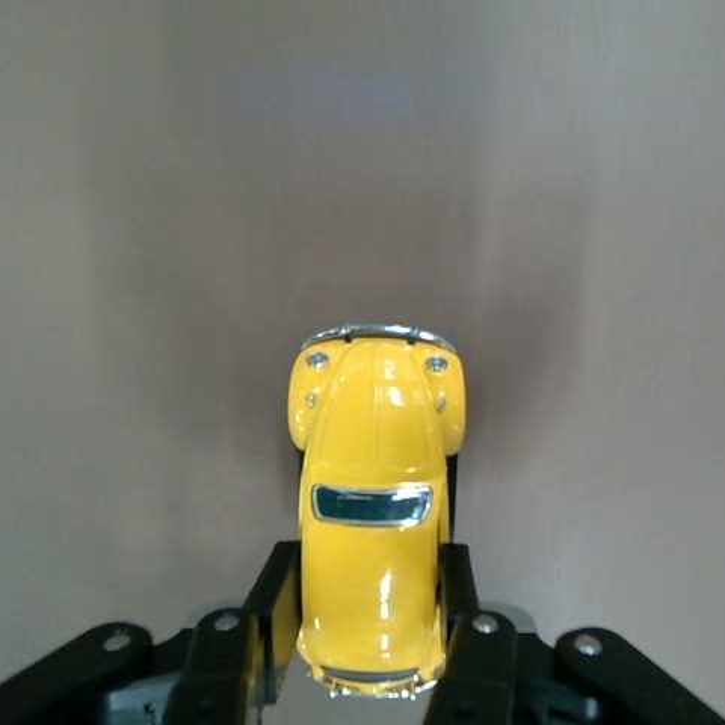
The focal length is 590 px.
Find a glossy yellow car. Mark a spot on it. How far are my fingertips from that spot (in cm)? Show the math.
Where the fingertips would meet: pixel (374, 577), depth ≈ 16.4 cm
Glossy yellow car: pixel (376, 391), depth ≈ 14.5 cm
Forward = object depth - fingertip depth = 14.5 - 16.4 = -1.9 cm
Right of the fingertips ≈ 0.2 cm
Down from the fingertips ≈ -5.3 cm
Distance = √(forward² + right² + down²) = √((-1.9)² + 0.2² + (-5.3)²) = 5.6 cm
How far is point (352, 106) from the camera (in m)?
0.156
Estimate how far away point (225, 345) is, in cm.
17.0
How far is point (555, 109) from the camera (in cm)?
15.3
